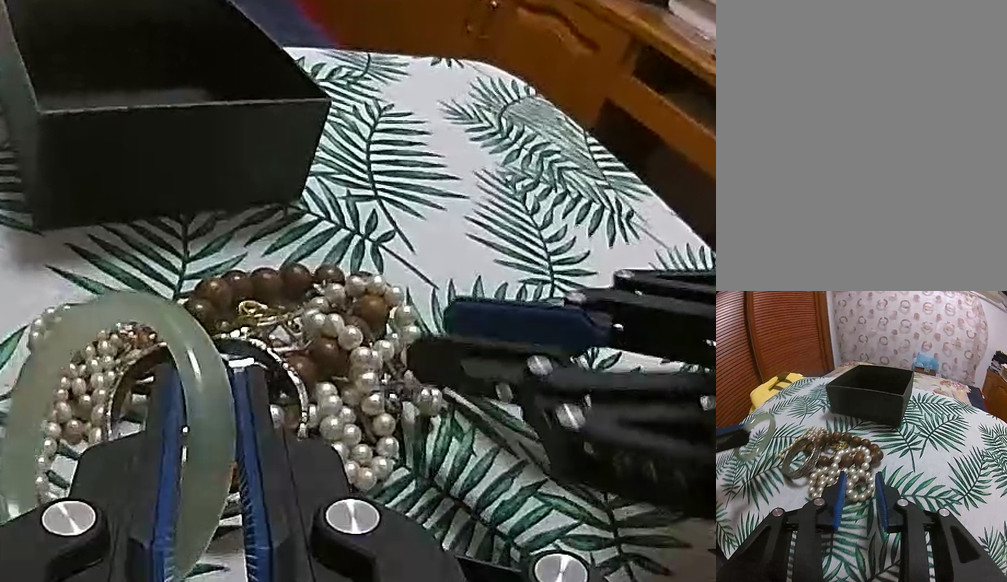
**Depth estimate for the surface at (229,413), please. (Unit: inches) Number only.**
4.8

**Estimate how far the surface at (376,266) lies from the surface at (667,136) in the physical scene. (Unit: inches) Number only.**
46.2

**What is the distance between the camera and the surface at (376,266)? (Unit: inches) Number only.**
11.9

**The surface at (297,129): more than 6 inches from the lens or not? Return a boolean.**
True

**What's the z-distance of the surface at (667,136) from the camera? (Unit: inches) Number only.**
49.1

